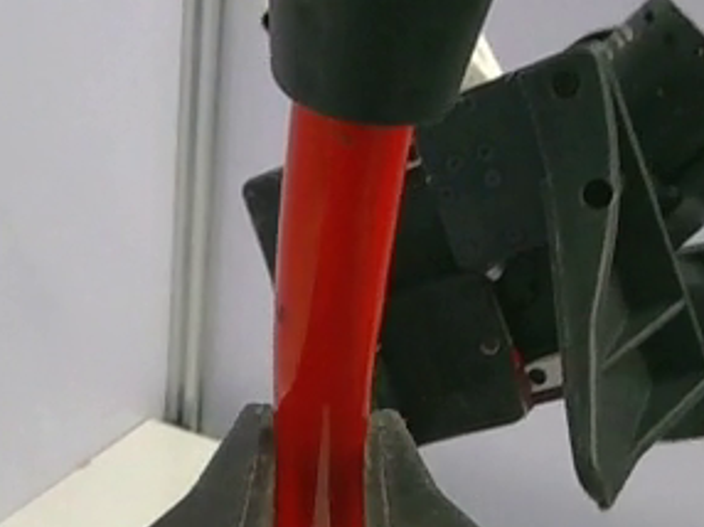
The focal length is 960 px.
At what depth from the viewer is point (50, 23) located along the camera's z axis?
0.67 metres

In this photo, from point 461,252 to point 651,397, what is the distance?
0.07m

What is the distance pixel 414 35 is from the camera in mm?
87

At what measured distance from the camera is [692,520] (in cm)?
79.2

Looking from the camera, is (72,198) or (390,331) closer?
(390,331)

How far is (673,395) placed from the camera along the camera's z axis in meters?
0.26

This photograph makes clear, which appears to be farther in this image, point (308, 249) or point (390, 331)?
point (390, 331)

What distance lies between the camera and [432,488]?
10.7 cm

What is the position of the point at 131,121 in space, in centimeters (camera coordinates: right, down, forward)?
(-18.0, -11.5, 78.6)

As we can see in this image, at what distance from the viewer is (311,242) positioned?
0.343 feet

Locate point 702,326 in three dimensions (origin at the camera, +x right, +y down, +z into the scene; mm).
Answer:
(124, 22, 339)

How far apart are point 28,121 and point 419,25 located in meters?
0.64

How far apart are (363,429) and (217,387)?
84.5cm

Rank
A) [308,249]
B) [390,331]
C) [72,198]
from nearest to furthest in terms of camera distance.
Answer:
[308,249]
[390,331]
[72,198]

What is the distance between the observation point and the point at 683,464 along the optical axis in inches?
30.82

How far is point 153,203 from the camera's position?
2.778 ft

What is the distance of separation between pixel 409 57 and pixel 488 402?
212mm

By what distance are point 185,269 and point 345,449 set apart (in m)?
0.80

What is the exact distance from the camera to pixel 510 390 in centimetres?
28.6

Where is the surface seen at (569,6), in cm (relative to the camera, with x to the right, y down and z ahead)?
(16.1, -19.0, 71.8)

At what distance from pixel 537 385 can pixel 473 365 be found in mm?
21

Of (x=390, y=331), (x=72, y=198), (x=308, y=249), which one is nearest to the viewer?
(x=308, y=249)
